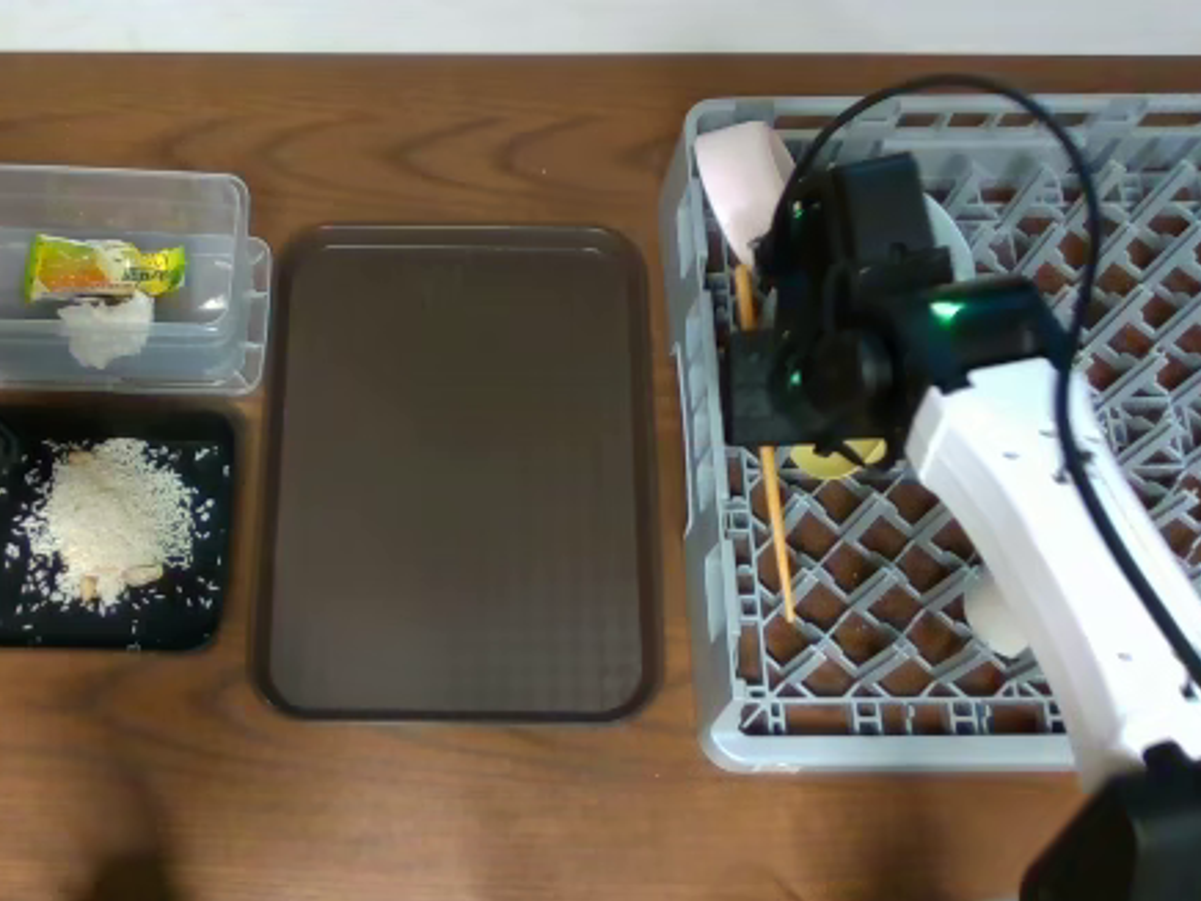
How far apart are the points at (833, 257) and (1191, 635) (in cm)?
25.0
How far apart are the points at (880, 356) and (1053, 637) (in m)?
0.139
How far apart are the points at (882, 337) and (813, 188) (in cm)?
10.9
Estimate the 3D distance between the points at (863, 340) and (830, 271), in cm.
8.2
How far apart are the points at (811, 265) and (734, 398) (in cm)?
10.5
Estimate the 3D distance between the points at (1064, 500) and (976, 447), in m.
0.040
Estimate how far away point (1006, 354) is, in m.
0.526
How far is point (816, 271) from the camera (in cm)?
62.8
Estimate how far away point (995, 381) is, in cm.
51.8
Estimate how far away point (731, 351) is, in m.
0.716
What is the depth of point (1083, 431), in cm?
50.3
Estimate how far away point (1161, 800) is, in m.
0.411
